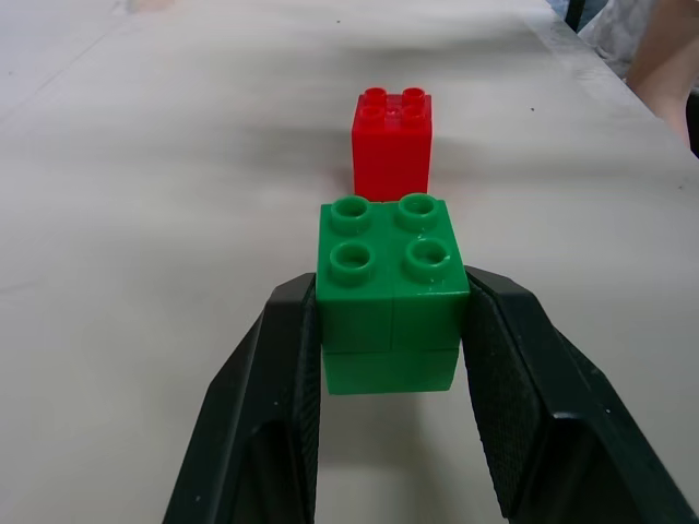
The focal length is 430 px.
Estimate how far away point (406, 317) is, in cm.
8.9
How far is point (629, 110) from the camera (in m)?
0.250
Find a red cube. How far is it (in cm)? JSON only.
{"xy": [391, 128], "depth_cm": 16.7}
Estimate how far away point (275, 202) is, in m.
0.186
